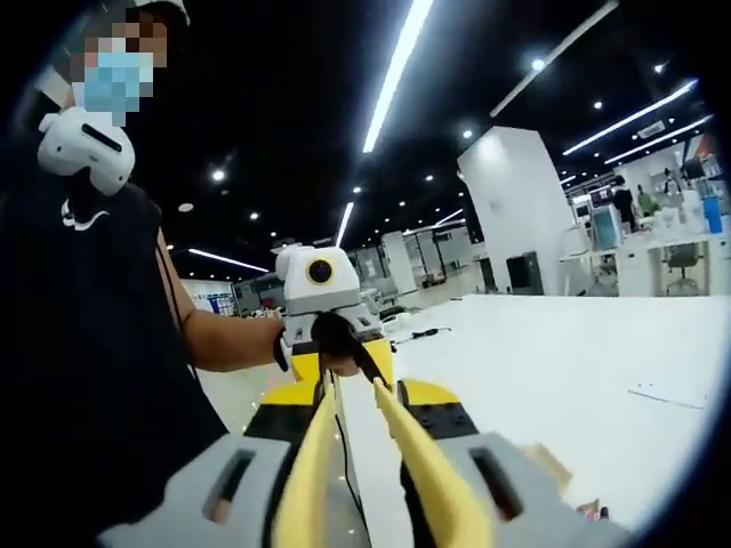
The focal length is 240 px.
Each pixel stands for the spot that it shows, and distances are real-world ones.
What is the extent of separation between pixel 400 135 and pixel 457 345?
8.963 ft

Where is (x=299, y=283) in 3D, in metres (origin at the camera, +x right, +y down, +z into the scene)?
(-0.062, 0.008, 0.236)

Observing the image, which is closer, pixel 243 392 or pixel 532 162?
pixel 532 162

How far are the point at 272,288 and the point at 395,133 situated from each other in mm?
5013

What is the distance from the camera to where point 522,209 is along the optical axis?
238.8cm

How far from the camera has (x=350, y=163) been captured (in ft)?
10.368

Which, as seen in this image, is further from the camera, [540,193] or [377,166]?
[377,166]

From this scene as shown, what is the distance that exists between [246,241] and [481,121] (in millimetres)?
4889

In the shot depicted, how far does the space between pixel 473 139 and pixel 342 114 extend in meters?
1.881

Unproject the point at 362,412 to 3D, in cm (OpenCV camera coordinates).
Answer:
(0.2, 40.4, 63.0)

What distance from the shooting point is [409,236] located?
5.883 metres

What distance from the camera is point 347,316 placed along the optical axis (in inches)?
9.61

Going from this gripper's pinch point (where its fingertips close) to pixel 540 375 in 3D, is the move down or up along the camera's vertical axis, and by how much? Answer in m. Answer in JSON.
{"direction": "down", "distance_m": 0.216}

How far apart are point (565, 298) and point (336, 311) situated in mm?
1281

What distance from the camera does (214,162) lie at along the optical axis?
89.10 inches

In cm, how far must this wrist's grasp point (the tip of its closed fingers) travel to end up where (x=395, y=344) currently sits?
113.4

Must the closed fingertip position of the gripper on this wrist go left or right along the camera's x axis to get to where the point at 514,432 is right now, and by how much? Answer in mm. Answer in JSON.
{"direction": "right", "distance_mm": 302}

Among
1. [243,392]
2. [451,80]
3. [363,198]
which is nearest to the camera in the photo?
[451,80]

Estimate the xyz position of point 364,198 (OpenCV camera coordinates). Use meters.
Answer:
(0.053, -1.444, 4.290)

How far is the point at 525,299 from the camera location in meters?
1.192

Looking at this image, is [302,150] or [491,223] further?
[491,223]

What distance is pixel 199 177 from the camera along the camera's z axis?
2.388 m

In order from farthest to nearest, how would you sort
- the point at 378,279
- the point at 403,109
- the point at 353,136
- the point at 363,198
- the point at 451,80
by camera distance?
1. the point at 378,279
2. the point at 363,198
3. the point at 353,136
4. the point at 403,109
5. the point at 451,80

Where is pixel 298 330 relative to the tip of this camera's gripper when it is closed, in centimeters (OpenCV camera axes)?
(-7.4, -0.1, 10.2)

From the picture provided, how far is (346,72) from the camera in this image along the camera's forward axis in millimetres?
1566

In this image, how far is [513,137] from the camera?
233.0 centimetres

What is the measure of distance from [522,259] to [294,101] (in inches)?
118.67
